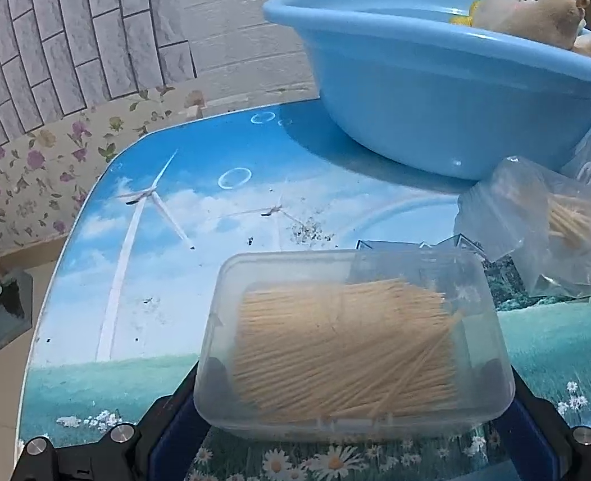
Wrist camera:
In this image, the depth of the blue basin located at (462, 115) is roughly 133 mm.
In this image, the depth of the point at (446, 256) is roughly 105 mm.
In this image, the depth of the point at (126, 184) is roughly 231 mm.
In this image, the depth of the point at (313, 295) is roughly 103 mm.
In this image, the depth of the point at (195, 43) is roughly 632 mm.
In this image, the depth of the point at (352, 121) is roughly 184 mm.
